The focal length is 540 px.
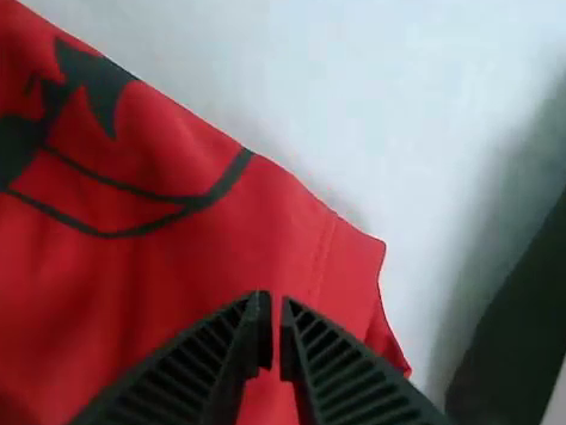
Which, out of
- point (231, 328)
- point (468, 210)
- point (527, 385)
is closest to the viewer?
point (231, 328)

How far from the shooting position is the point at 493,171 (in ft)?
0.634

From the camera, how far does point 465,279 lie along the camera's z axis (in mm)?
192

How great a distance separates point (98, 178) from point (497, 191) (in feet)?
0.448

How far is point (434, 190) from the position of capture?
191mm

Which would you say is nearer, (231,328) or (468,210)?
(231,328)

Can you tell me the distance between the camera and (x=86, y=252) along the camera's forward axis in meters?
0.169

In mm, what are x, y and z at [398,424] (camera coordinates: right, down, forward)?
(19, 35, 87)

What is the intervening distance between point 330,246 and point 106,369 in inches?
3.08

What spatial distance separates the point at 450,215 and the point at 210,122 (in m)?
0.090

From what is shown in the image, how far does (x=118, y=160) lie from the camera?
16.7cm

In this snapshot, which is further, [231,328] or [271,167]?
[271,167]

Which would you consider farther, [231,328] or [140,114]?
[140,114]

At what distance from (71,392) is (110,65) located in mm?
98

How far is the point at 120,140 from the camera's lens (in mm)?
165

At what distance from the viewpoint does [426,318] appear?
0.627ft

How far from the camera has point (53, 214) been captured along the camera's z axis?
0.551ft

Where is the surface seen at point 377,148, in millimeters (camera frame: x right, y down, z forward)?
(33, -22, 188)

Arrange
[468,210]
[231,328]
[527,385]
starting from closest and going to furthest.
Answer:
[231,328]
[527,385]
[468,210]

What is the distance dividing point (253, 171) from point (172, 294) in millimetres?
45

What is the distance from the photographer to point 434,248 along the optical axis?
191 mm

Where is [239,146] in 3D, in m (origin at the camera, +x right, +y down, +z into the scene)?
(-0.014, -0.021, 0.171)

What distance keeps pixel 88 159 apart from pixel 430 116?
0.115 m
